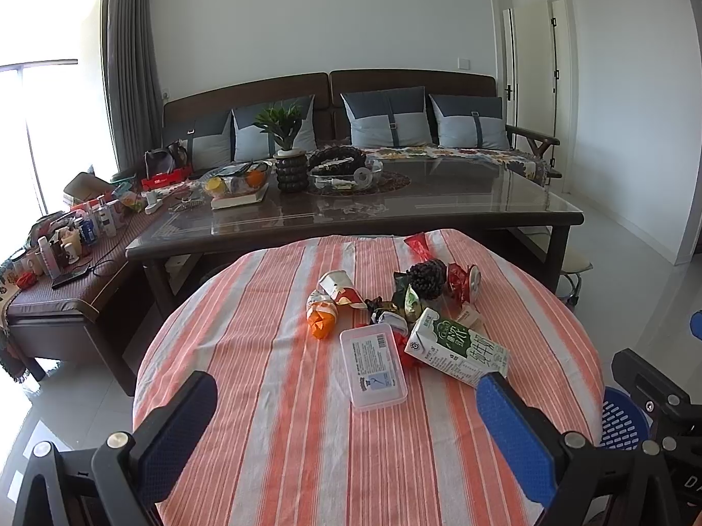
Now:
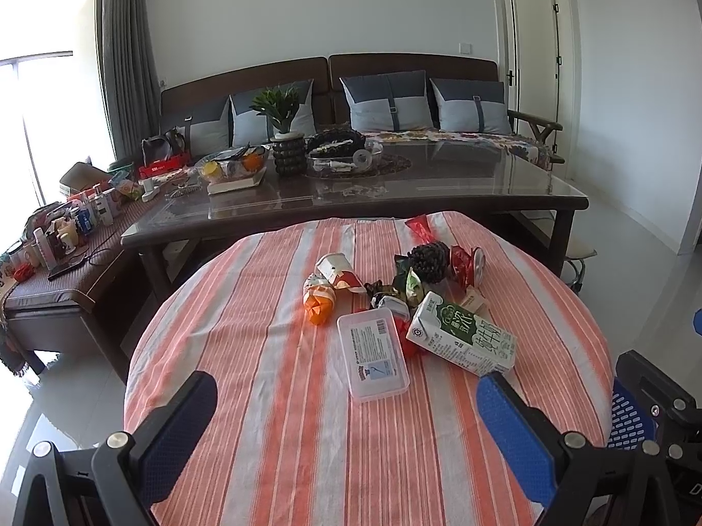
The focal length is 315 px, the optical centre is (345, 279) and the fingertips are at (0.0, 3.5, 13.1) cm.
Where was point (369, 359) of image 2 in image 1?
[369, 371]
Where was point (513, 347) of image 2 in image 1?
[505, 359]
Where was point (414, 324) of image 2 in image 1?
[412, 338]
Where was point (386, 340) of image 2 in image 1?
[385, 353]
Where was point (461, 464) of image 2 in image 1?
[456, 469]
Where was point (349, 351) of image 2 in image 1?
[350, 363]
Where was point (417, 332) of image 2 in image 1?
[415, 346]
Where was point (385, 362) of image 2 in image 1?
[384, 374]
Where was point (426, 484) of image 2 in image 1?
[423, 487]
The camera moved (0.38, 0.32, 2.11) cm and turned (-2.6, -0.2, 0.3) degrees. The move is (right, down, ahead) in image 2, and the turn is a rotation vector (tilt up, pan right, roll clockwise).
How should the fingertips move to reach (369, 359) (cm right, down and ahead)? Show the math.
Same point in image 1: (369, 371)
Lens distortion: small
With the camera's turn undone = (369, 371) rotated by (2.6, 0.2, -0.3) degrees = (370, 356)
Shift in y = 356 - 359 = -3 px, too small to triangulate
Depth ≈ 29.5 cm
Right of the camera ≈ 2.3 cm
Down from the camera ≈ 7.8 cm
Offset = (right, down, depth) - fingertips = (2.3, 7.8, 29.5) - (0.0, 3.5, 13.1) = (2.3, 4.3, 16.4) cm
Between the fingers? no
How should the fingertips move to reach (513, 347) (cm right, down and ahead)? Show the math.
Same point in image 1: (505, 359)
Lens distortion: too large to triangulate
Depth ≈ 29.6 cm
Right of the camera ≈ 17.9 cm
Down from the camera ≈ 7.3 cm
Offset = (right, down, depth) - fingertips = (17.9, 7.3, 29.6) - (0.0, 3.5, 13.1) = (17.9, 3.8, 16.5) cm
Between the fingers? no
